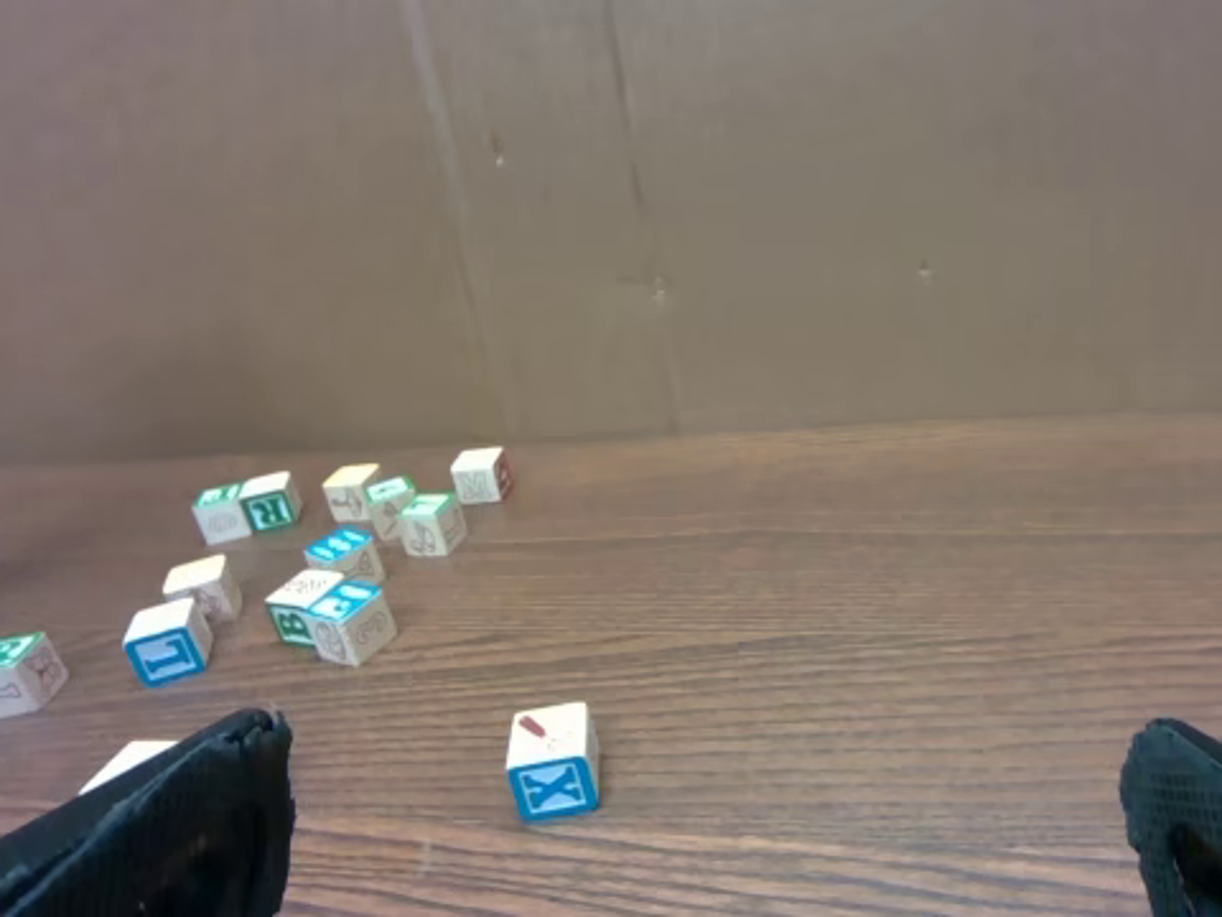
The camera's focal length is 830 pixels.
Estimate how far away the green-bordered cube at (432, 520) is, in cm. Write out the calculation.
Actual span: about 4.1 cm
Edge pixels: (432, 492), (432, 556)
Apparent span = 556 - 492 = 64 px
Distance from the camera = focal length * actual span / apparent span = 830 * 4.1 / 64 = 53.2 cm
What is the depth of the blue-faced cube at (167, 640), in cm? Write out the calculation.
Actual span: about 4.0 cm
Edge pixels: (156, 608), (180, 678)
Apparent span = sqrt((180 - 156)^2 + (678 - 608)^2) = 74 px
Distance from the camera = focal length * actual span / apparent span = 830 * 4.0 / 74 = 44.9 cm
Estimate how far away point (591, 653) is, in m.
0.416
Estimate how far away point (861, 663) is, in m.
0.383
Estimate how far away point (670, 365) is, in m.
0.633
